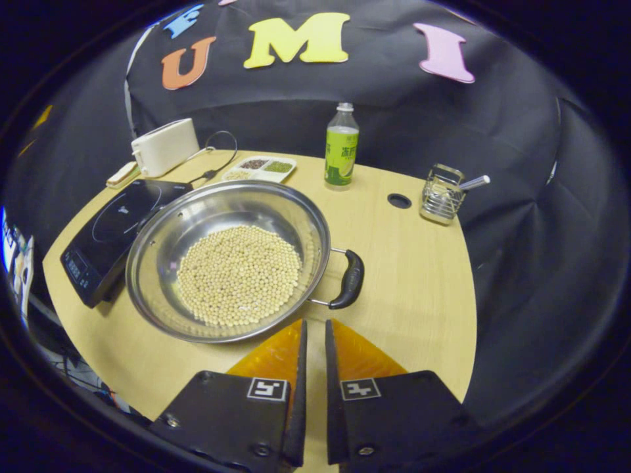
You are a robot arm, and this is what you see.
farther target (the surface at (152, 197), the steel pot at (227, 259)): the surface at (152, 197)
camera-nearest of the surface at (440, 202) and the table at (419, 276): the table at (419, 276)
extra camera distance the surface at (432, 319) compared to the surface at (360, 274): 3.2 cm
Distance (the steel pot at (227, 259), the table at (419, 276)): 28.1 cm
